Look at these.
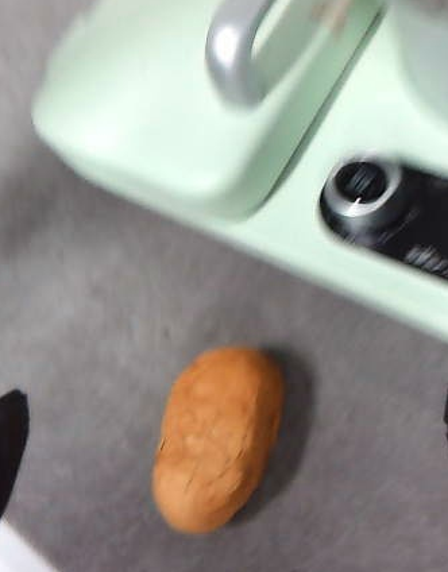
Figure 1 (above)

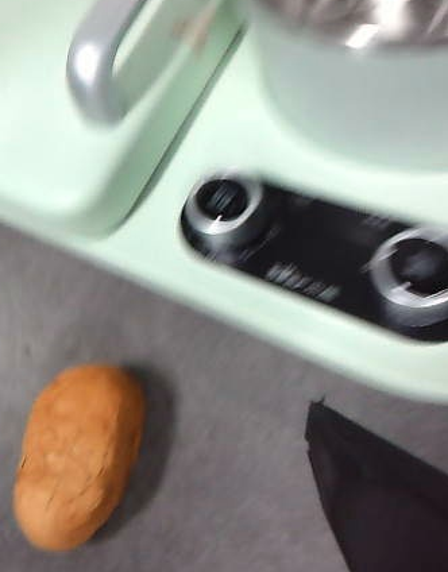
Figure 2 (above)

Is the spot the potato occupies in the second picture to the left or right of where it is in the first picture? Left.
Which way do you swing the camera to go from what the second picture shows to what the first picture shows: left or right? Left.
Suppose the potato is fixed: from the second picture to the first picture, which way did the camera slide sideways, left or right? Left.
